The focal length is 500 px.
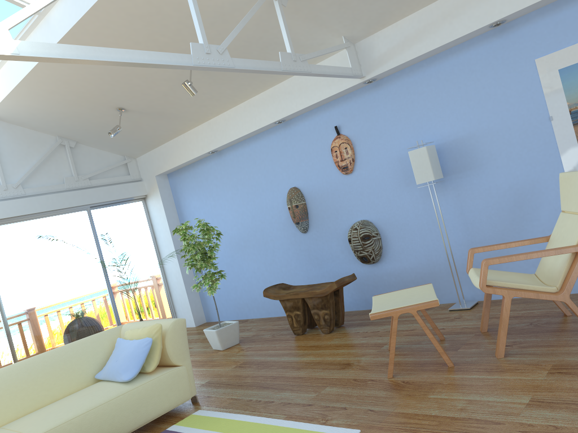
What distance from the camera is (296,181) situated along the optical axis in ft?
18.4

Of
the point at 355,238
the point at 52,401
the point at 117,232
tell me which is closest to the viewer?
the point at 52,401

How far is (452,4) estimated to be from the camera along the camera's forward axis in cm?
398

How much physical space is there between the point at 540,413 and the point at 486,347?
1.01 metres

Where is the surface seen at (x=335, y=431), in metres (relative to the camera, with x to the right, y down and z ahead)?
(0.25, 1.14, 2.66)

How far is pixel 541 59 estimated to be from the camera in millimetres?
3808

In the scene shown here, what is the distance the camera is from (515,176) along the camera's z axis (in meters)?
4.09

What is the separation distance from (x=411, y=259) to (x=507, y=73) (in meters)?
1.87

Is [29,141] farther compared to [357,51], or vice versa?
[29,141]

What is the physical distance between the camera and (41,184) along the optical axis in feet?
20.6

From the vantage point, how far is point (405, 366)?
11.0 feet

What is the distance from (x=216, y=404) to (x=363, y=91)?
3.13 meters

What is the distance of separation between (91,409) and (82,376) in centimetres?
68

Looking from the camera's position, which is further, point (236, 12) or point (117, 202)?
point (117, 202)

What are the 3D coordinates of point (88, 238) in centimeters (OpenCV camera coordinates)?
(-262, 28, 656)

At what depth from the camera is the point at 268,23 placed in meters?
4.32

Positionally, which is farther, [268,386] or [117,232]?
[117,232]

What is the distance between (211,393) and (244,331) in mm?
1992

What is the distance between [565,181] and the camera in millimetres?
3364

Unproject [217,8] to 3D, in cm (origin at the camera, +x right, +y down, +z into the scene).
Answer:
(-59, -172, 413)

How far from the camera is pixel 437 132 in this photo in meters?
4.46

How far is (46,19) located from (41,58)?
8.65ft

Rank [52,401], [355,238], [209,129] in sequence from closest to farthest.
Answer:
[52,401] < [355,238] < [209,129]
